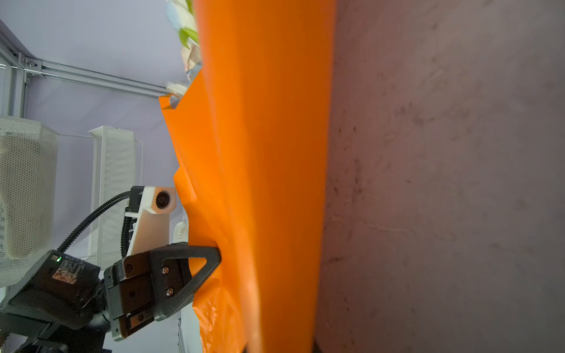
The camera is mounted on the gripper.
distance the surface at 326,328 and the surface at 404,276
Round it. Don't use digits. six centimetres
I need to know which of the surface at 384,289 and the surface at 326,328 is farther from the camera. the surface at 326,328
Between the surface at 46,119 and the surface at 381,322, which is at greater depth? the surface at 46,119
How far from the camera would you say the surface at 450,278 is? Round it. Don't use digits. six centimetres
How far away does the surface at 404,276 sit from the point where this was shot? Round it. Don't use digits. eight centimetres
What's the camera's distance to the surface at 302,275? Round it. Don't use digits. eight centimetres
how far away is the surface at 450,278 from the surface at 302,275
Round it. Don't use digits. five centimetres
